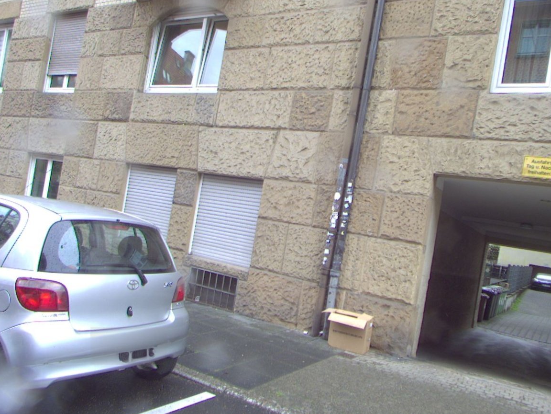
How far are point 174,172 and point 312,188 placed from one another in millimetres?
3009

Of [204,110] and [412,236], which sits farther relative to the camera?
[204,110]

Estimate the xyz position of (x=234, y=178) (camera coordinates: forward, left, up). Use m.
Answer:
(8.04, 0.70, 0.46)

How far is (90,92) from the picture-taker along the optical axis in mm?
10204

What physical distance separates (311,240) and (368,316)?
1388 millimetres

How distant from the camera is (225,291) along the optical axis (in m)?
7.92

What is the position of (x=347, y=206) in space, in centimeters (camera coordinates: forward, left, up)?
(664, -101, 0)

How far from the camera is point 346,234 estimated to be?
664cm

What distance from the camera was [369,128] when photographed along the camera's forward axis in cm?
673

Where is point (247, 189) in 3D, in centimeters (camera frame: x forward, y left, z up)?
(790, 47, 28)

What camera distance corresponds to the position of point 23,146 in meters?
11.3

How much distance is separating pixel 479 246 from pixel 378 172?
8268 millimetres

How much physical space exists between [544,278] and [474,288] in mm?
22339

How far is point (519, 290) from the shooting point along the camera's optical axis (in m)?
25.6

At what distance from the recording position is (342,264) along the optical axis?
663 cm

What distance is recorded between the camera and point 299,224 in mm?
7137

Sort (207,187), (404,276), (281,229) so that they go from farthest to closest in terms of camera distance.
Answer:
1. (207,187)
2. (281,229)
3. (404,276)

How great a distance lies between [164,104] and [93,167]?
2180mm

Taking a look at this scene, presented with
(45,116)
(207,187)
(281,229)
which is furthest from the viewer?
(45,116)

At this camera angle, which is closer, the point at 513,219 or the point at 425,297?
the point at 425,297

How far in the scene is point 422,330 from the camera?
6.61 metres

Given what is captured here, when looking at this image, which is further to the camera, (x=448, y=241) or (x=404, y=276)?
(x=448, y=241)

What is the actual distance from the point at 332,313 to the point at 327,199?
1625 mm
